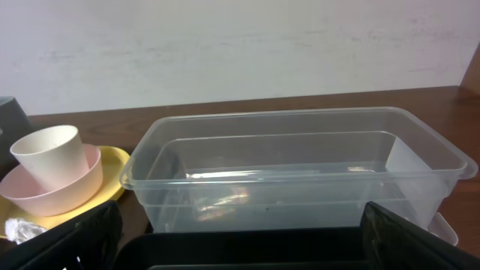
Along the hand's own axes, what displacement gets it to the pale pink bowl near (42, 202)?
left: 9.3 in / down: 4.9 in / forward: 6.1 in
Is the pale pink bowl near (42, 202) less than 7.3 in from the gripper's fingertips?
no
